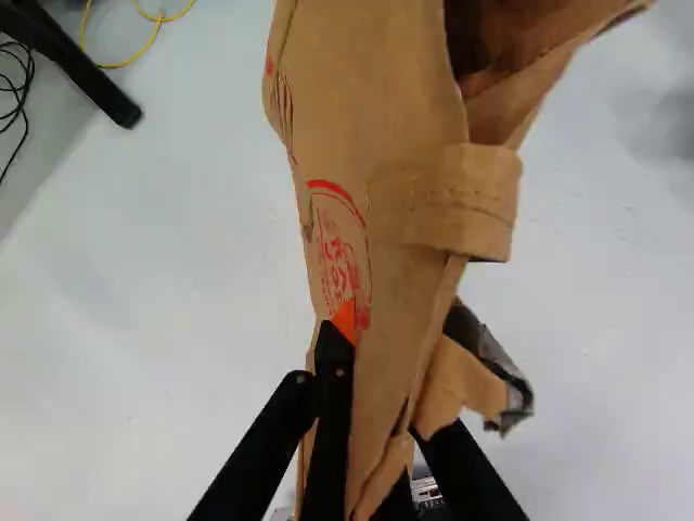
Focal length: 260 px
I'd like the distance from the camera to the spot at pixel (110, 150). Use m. About 0.665 metres.
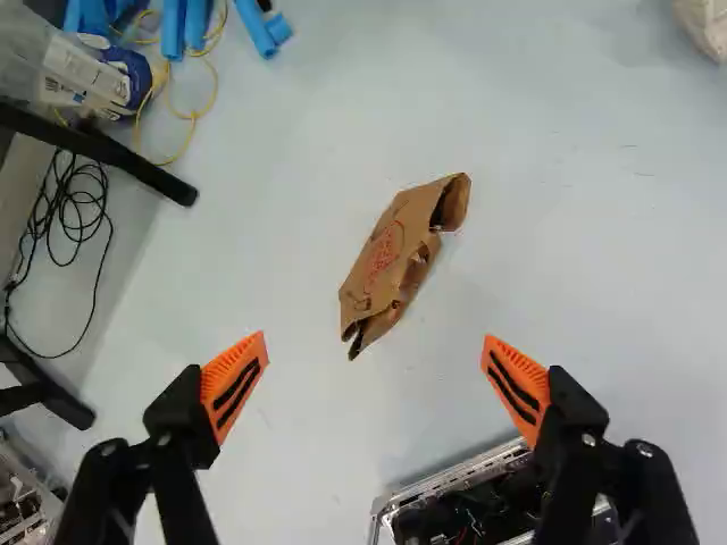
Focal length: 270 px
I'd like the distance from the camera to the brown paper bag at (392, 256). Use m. About 0.549 metres.
